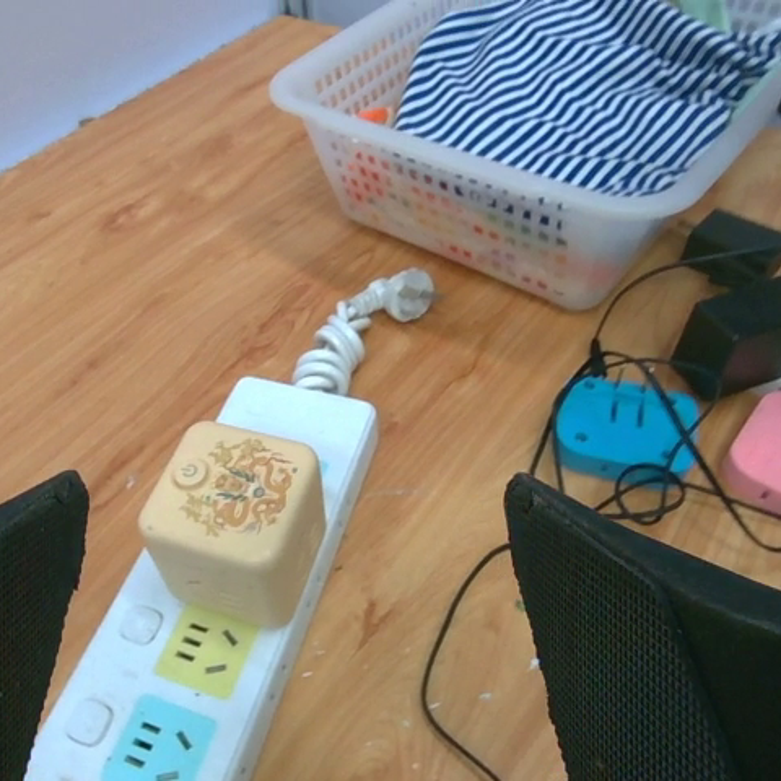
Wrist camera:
Query: The black plug at (x=726, y=235) stays where it is. Does the white basket at (x=554, y=236) need to be moved left or right to reach it? Format: JSON
Result: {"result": "right"}
Query: If the black plug at (x=726, y=235) stays put, which way does the beige plug at (x=233, y=516) go to reach it, right or left? Format: JSON
Result: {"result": "right"}
Query: The white power strip stays where it is. Does the white basket at (x=554, y=236) need to be moved left or right to reach it? Format: JSON
Result: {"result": "left"}
Query: Say whether the beige plug at (x=233, y=516) appears up or down from the black plug at (x=726, y=235) in the image. Format: JSON
Result: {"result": "down"}
Query: When the beige plug at (x=233, y=516) is moved over to the white basket at (x=554, y=236), does it end up farther from the camera or closer to it? Format: JSON
Result: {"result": "farther"}
Query: To get to the black plug at (x=726, y=235), what vertical direction in the photo does the white power strip need to move in? Format: JSON
Result: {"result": "up"}
Query: Is the black plug at (x=726, y=235) supposed to come closer to the camera or go farther from the camera to get to the beige plug at (x=233, y=516)? Format: JSON
Result: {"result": "closer"}
Query: To reach the white basket at (x=554, y=236) in this image, which way should the white power strip go vertically? Format: JSON
Result: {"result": "up"}
